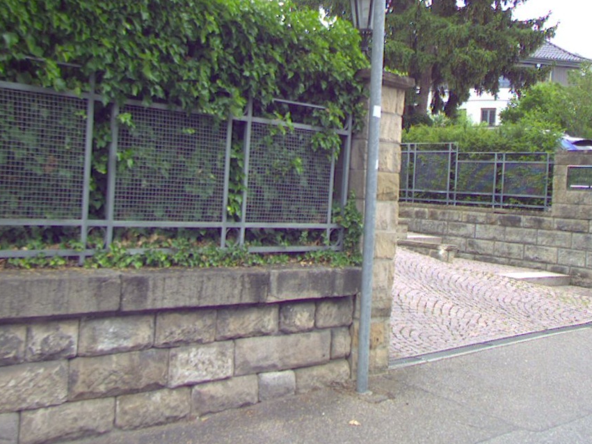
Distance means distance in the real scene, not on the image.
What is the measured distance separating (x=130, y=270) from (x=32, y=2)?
4.56ft

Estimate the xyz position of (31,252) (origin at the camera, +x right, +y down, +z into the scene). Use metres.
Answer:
(-1.32, 0.15, 3.36)

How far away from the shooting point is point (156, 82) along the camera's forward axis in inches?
150

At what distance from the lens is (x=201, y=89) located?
3.92m

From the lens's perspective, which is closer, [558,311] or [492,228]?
[558,311]

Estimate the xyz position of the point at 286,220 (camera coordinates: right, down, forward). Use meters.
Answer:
(-0.07, -0.01, 4.55)

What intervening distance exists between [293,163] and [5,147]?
6.17ft

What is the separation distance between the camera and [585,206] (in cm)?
1074

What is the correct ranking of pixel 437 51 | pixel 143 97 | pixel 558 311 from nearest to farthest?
pixel 143 97, pixel 558 311, pixel 437 51

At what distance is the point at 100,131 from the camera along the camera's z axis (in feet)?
12.1

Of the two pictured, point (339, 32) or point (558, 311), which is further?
point (558, 311)

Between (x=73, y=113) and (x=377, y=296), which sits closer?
(x=73, y=113)

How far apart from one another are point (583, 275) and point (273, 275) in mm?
7501

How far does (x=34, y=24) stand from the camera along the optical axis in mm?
3307

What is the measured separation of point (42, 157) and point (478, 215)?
30.4 feet

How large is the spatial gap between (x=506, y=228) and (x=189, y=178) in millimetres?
8213

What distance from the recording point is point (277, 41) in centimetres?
437

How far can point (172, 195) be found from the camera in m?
4.10

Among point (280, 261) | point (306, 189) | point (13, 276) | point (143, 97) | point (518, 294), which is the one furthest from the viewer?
point (518, 294)

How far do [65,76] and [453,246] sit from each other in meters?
7.60

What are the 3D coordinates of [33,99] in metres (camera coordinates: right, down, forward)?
(-1.33, -0.60, 3.40)

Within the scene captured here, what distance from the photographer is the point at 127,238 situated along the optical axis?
3839 millimetres

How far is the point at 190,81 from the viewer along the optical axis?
391 centimetres
